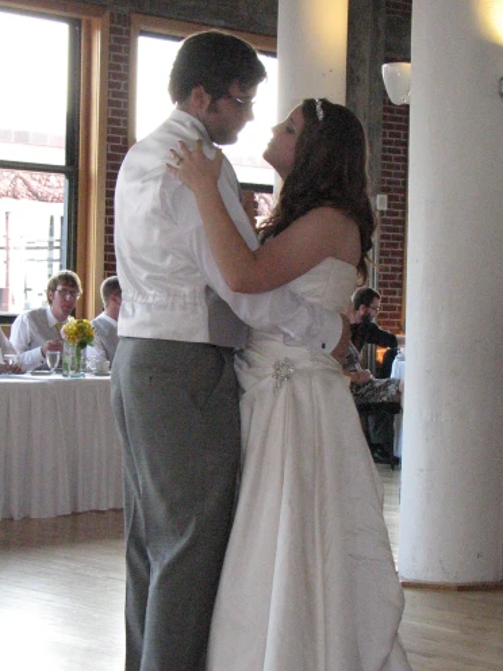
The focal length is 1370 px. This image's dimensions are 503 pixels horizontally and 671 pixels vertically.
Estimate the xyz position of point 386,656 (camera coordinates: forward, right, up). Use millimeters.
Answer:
(3060, 302, -720)

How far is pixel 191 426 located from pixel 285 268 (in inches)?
15.9

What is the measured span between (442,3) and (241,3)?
18.0ft

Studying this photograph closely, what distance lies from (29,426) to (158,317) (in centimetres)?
415

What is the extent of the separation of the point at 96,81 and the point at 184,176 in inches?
288

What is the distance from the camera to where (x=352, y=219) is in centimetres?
313

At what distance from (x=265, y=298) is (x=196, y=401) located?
0.27 metres

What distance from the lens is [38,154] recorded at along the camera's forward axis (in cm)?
1003

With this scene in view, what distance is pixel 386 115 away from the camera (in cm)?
1180

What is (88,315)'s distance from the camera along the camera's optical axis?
33.2 ft

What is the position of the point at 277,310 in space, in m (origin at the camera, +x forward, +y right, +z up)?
(3.01, 0.06, 0.05)

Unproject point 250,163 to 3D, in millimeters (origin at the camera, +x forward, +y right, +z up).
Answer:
(11230, -6, 1405)

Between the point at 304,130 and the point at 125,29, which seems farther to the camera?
the point at 125,29

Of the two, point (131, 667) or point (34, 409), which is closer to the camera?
point (131, 667)

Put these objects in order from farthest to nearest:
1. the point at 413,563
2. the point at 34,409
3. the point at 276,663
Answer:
1. the point at 34,409
2. the point at 413,563
3. the point at 276,663

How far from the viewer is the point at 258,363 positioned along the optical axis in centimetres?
313

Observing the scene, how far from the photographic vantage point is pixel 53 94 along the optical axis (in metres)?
10.1

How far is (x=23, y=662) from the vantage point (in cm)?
412

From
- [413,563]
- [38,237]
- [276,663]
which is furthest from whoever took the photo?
[38,237]

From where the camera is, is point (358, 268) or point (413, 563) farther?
point (413, 563)

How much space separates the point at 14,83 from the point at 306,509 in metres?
7.47

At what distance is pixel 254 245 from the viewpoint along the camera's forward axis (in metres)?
3.04

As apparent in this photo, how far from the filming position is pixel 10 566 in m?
5.74
